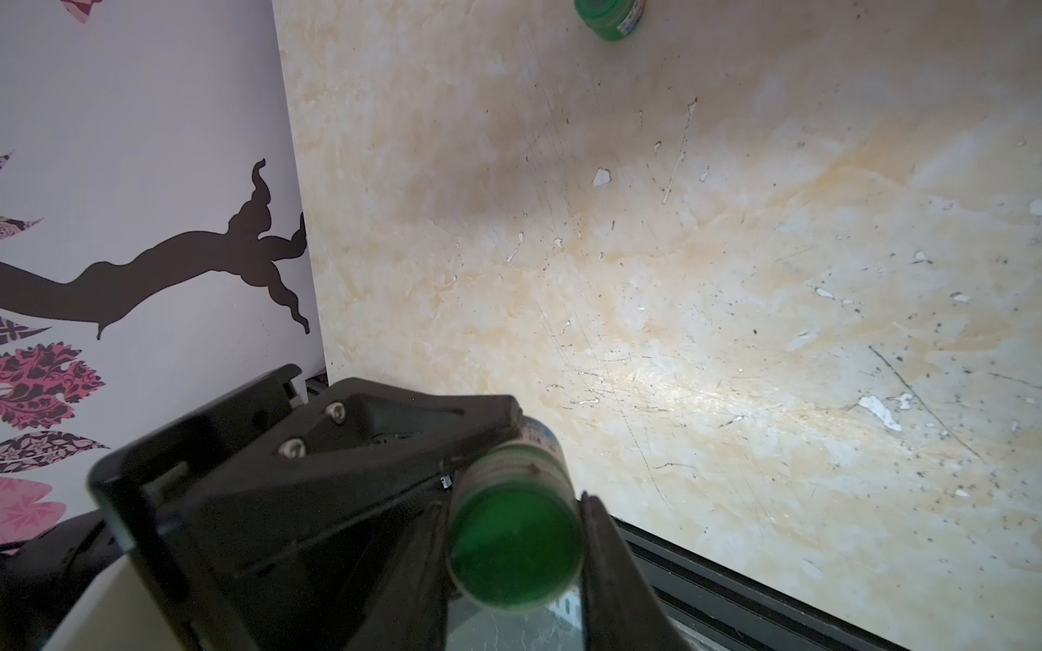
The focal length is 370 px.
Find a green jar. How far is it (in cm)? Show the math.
Location: (515, 525)
Opposite edges: (448, 531), (575, 501)
Span in the image = √((575 - 448)² + (531 - 501)²) = 130 px
Actual span ≈ 3.0 cm
Distance from the camera = focal length · actual span / span in the image = 370 · 3.0 / 130 = 8.5 cm
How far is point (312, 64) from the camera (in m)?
0.44
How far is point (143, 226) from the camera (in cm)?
44.0
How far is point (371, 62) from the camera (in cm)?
38.2
